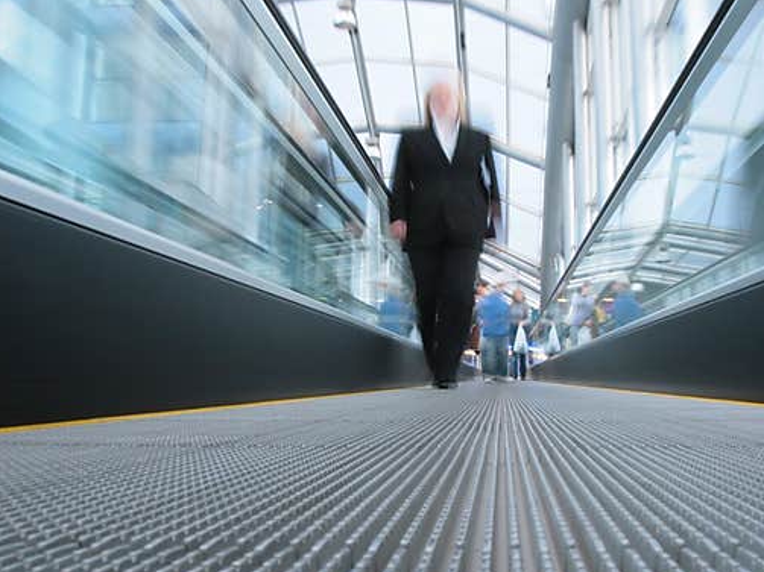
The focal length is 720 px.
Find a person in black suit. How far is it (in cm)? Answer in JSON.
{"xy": [445, 223], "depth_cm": 410.7}
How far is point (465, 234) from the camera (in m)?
4.137
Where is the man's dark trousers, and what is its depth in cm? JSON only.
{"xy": [444, 302], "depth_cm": 438.6}
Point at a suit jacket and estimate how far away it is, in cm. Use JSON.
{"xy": [445, 188], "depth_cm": 411.2}
